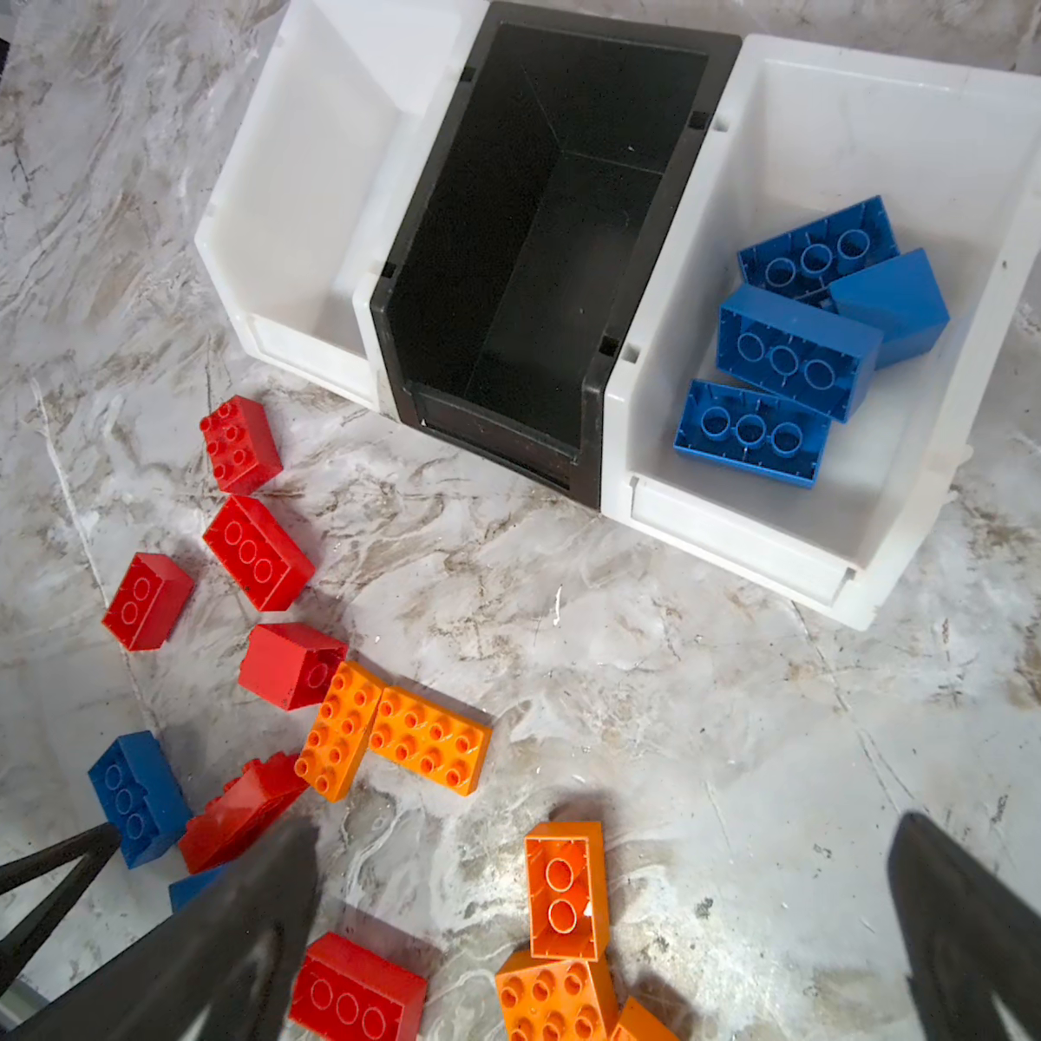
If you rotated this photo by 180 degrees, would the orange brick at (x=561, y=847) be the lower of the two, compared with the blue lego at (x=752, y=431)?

no

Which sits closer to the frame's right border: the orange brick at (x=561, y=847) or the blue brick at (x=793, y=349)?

the blue brick

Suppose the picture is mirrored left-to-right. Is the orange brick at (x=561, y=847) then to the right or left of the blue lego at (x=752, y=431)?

right

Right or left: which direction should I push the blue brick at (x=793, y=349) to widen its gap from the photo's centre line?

right

